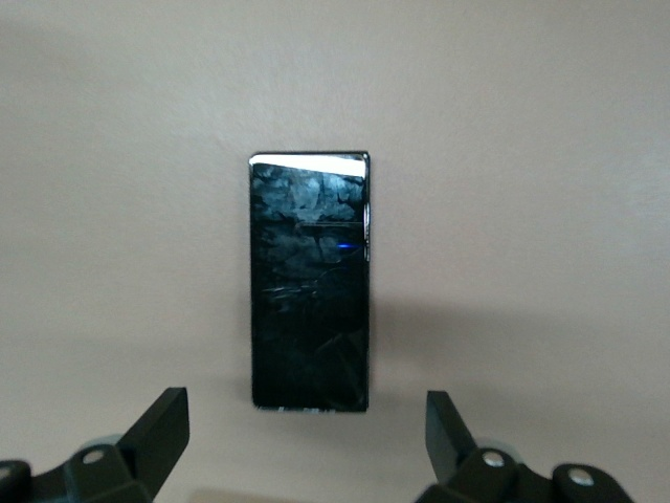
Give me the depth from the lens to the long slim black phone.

24.0 centimeters

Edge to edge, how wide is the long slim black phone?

7.0 centimeters

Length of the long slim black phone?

15.7 centimeters

